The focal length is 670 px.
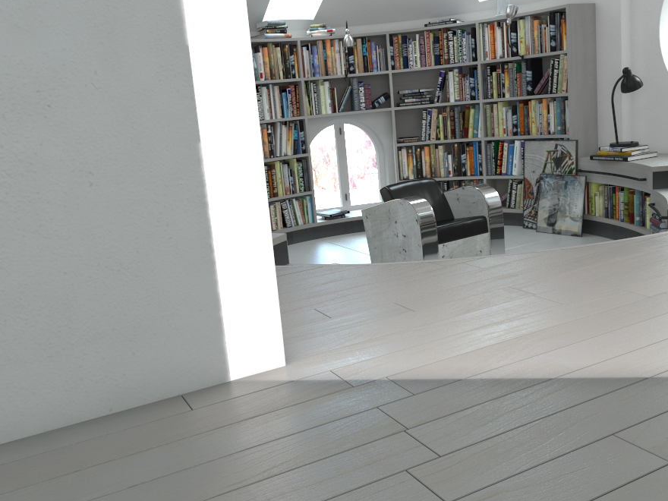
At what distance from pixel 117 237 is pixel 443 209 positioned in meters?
4.08

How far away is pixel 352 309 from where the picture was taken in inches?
90.9

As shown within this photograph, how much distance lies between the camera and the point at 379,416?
1.52 meters

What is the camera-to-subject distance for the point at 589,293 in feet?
7.37

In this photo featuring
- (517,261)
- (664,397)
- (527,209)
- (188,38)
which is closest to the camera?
(664,397)

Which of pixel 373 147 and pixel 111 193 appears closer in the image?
pixel 111 193

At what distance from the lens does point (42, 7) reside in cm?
145

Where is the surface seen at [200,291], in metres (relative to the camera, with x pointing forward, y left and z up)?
(1.72, 0.34, -0.11)

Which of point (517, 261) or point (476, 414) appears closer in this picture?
point (476, 414)

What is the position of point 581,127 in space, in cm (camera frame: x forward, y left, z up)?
(617, -228, 113)

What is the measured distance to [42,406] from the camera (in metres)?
1.58

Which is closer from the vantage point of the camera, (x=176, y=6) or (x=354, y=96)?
(x=176, y=6)

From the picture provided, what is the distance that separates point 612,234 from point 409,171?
217 cm

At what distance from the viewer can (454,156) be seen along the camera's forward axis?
23.0ft

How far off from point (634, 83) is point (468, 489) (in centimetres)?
527

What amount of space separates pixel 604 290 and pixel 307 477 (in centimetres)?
139

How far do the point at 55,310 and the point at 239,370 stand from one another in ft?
1.63

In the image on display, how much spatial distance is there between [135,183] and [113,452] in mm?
613

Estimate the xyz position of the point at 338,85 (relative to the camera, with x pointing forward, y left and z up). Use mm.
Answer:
(7175, -45, 1775)

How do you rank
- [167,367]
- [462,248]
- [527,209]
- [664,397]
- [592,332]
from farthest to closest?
[527,209]
[462,248]
[592,332]
[167,367]
[664,397]

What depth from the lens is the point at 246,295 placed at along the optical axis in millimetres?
1778

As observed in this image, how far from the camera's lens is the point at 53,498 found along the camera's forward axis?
1.31 metres

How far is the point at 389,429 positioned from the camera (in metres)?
1.46
